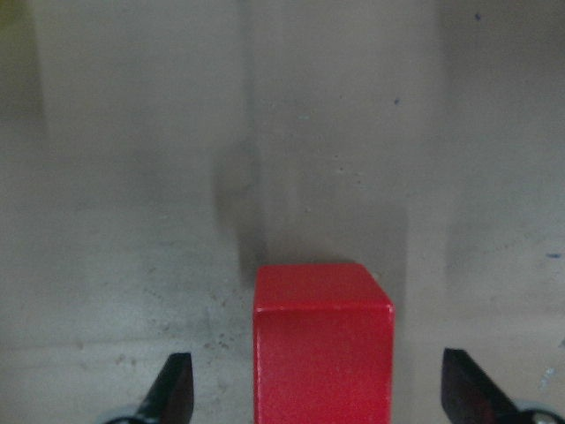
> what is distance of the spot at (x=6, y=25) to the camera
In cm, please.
16.3
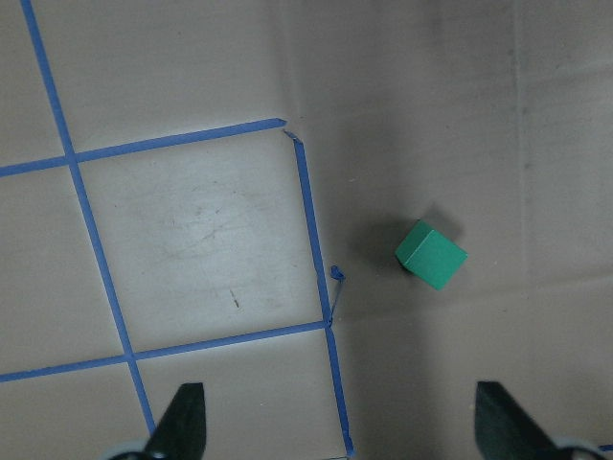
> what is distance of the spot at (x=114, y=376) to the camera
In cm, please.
53.4
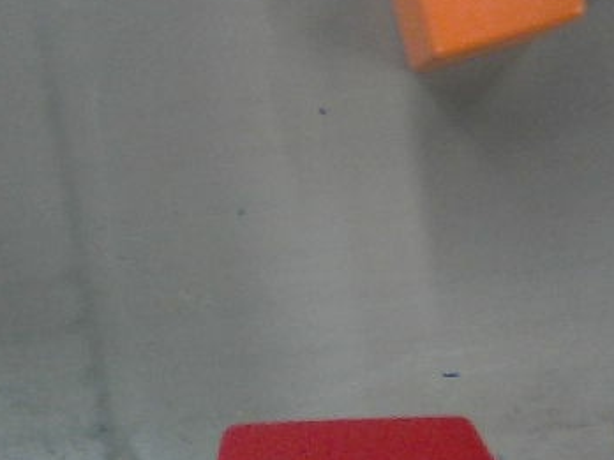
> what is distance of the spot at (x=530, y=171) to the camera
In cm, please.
31.4
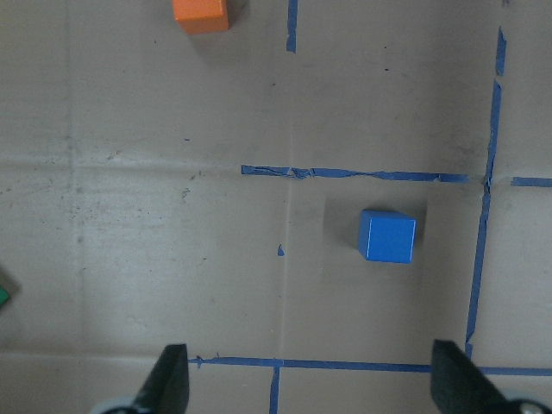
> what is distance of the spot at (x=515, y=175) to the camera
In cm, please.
47.0
